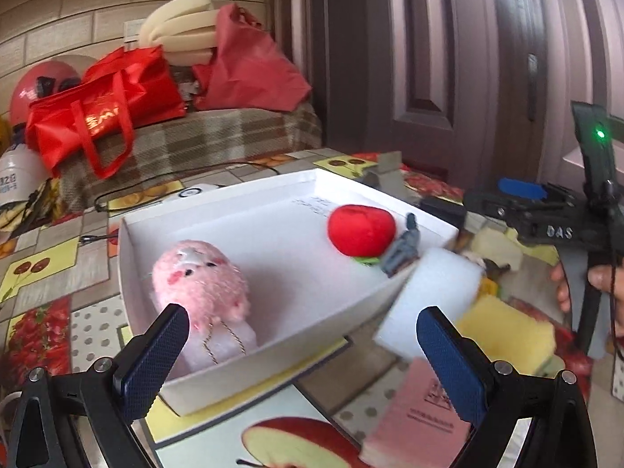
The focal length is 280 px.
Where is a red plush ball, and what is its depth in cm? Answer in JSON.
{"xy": [362, 230], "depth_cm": 24.8}
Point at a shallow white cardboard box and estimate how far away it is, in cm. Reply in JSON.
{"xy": [309, 295], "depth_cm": 23.0}
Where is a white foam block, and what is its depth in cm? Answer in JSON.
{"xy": [446, 281], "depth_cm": 17.5}
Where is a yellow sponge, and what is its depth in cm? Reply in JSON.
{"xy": [503, 331], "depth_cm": 11.0}
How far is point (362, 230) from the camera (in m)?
0.248
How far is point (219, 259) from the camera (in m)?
0.181
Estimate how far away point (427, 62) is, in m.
0.612
